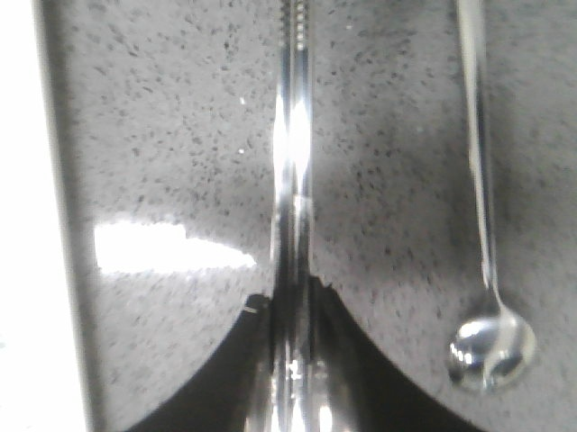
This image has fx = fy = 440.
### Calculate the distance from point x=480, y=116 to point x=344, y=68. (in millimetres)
about 56mm

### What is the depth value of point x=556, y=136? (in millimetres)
about 176mm

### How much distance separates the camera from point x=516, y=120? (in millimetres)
about 176mm

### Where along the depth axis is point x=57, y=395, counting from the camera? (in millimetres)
about 194mm

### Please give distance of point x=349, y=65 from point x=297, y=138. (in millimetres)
about 34mm

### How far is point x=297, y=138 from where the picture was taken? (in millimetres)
about 175mm

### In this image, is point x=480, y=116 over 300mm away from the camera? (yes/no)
no

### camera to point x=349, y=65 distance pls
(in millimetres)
about 173mm

